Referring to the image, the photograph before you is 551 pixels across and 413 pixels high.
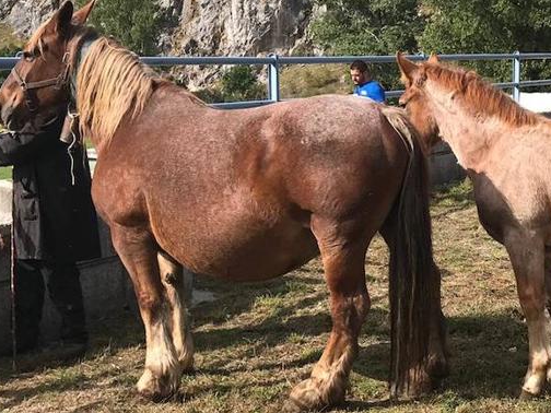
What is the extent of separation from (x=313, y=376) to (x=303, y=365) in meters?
0.72

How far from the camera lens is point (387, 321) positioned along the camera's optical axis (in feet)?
19.0

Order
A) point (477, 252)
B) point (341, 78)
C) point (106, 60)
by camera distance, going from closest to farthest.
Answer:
point (106, 60) → point (477, 252) → point (341, 78)

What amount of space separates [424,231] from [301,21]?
252 ft

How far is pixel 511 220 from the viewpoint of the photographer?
427 centimetres

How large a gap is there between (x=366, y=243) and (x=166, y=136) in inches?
47.4

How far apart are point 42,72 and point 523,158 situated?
2.66m

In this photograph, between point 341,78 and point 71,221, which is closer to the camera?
point 71,221

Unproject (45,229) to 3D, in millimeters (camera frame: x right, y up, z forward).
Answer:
(-1362, -138, 5196)

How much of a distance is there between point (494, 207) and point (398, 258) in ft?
2.01

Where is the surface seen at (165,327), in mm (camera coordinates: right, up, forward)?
(-588, -657, 4679)

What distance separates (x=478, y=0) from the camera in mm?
32605

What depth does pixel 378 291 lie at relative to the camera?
6.46 metres

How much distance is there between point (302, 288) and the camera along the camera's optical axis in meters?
6.63

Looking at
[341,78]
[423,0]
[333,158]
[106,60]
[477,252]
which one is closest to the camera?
[333,158]

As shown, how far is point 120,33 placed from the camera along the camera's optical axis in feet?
244

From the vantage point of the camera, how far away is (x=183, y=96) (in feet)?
15.1

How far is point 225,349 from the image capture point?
5398 millimetres

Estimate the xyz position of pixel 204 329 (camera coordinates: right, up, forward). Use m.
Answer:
(-0.47, -0.84, 5.88)

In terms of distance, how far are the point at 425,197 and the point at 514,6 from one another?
3001cm

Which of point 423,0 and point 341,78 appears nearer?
point 423,0

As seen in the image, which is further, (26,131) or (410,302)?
(26,131)

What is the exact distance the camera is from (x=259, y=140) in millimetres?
4078
